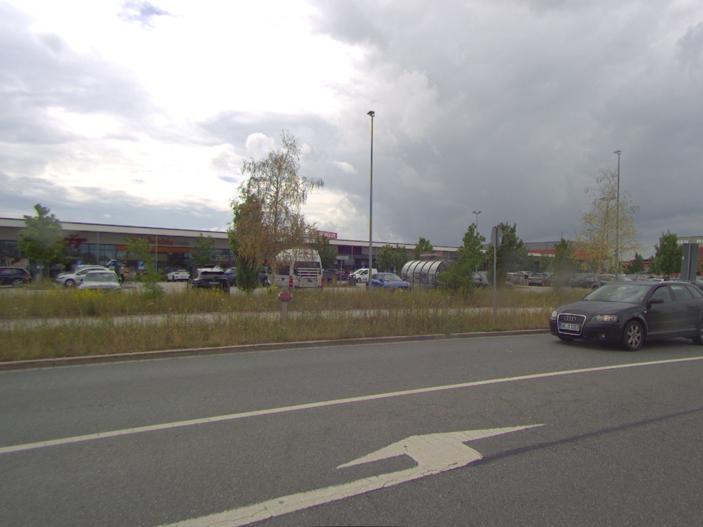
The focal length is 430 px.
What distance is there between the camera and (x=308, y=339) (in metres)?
8.73

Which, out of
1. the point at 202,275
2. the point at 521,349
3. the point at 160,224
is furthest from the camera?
the point at 160,224

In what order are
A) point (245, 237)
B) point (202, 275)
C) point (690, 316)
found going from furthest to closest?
point (202, 275) → point (245, 237) → point (690, 316)

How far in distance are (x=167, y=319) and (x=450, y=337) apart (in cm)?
625

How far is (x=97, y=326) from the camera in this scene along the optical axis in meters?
8.55

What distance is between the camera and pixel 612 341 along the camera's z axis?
9533mm

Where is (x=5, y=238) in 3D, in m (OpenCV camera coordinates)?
(-39.15, -2.72, 49.58)

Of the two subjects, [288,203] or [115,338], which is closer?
[115,338]

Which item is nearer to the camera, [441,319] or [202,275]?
[441,319]

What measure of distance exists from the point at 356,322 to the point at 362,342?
46.7 inches

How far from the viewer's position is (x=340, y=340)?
9015 millimetres

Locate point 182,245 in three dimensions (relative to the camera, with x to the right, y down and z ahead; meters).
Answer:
(-23.84, -2.41, 61.32)

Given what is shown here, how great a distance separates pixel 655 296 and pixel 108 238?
59768 millimetres

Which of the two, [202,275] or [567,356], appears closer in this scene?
[567,356]

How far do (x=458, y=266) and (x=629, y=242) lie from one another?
34.4 feet

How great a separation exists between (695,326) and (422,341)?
6.41 metres

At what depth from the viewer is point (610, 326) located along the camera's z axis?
9071 millimetres

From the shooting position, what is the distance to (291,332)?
8974 mm

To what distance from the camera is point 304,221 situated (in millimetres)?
16477

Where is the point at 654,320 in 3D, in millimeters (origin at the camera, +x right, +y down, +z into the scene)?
(6539, 1185, 9204)

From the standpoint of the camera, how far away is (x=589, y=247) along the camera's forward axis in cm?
2408

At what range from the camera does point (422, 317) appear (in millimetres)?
10451

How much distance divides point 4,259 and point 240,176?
4868cm
